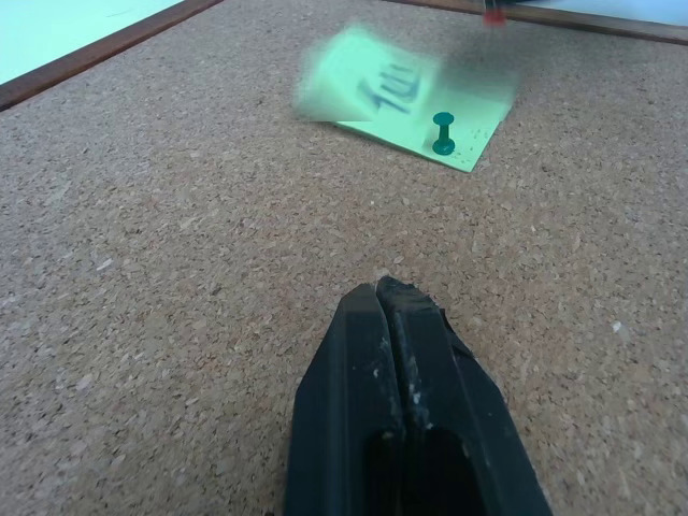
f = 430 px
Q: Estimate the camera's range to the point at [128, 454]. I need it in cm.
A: It's 8.5 centimetres away.
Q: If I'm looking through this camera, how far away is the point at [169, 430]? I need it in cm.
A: 8.8 centimetres from the camera.
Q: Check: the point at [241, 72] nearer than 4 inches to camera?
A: no
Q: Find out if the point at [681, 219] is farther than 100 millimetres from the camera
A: yes
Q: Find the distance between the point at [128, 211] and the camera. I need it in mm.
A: It's 133 millimetres away.
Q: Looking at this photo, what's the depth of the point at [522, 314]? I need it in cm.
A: It's 10.5 centimetres away.
